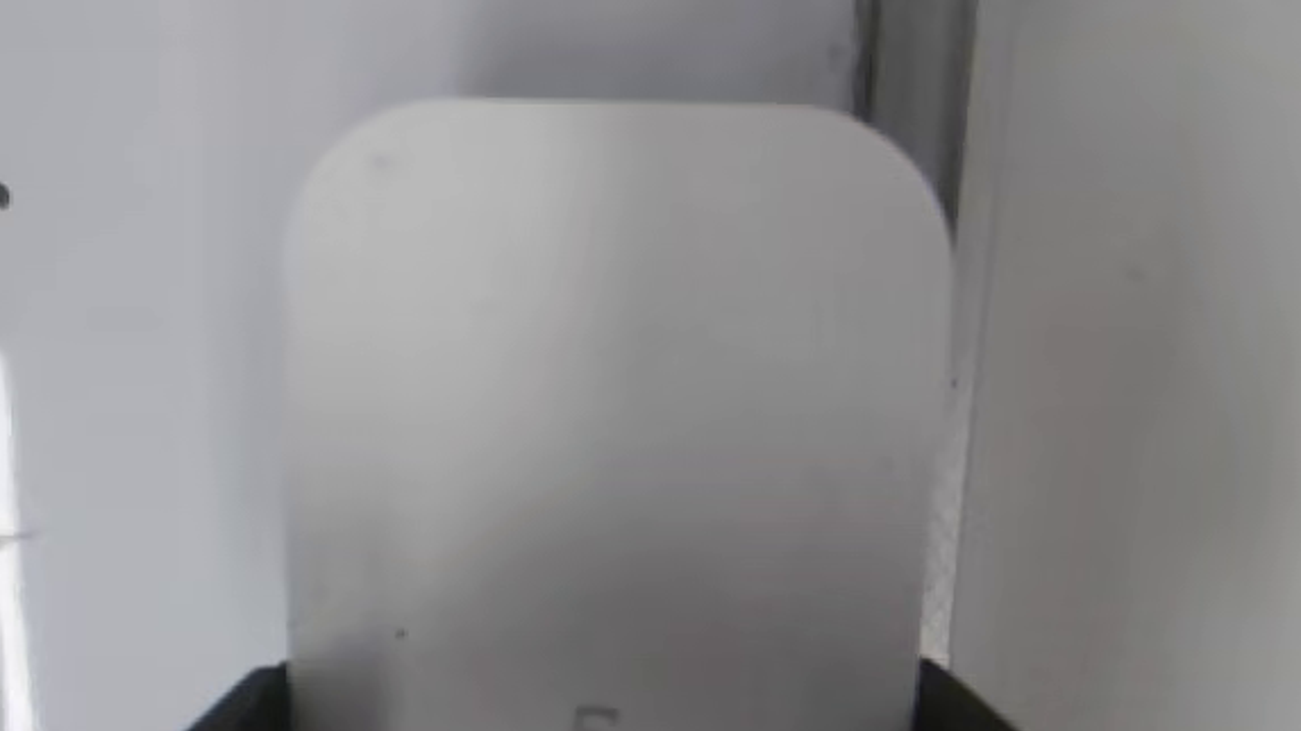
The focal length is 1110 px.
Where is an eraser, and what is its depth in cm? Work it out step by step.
Pixel: (607, 614)
Edge pixels: (289, 594), (918, 594)
Size in the image = 918 - 289 = 629 px
True size ≈ 5.8 cm
Depth = focal length * true size / size in the image = 1110 * 5.8 / 629 = 10.2 cm
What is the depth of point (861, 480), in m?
0.101
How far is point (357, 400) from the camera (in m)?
0.101
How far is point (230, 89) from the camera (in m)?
0.159
